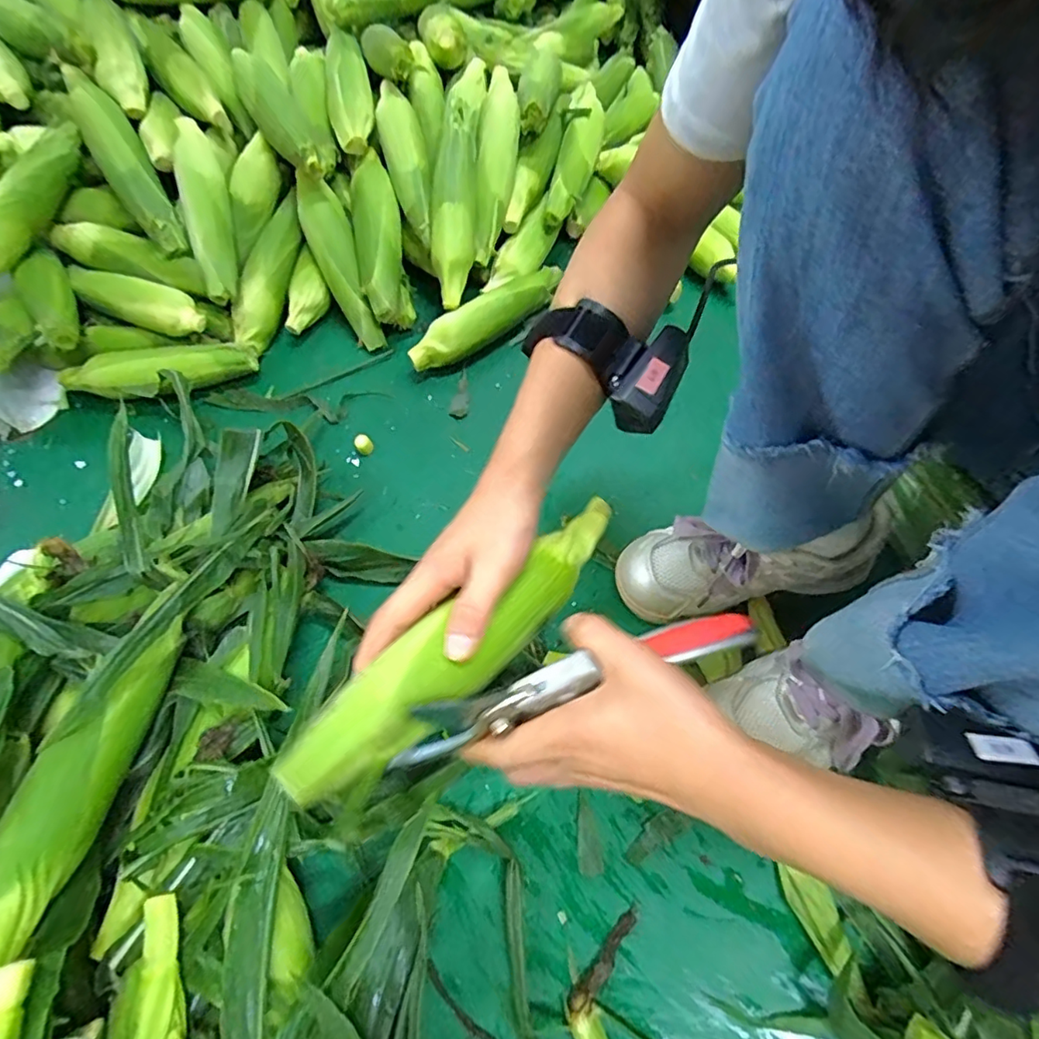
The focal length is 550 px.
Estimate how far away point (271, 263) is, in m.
0.698
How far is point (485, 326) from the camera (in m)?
0.686
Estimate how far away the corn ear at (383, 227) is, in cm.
70.5
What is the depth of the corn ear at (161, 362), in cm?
67.9
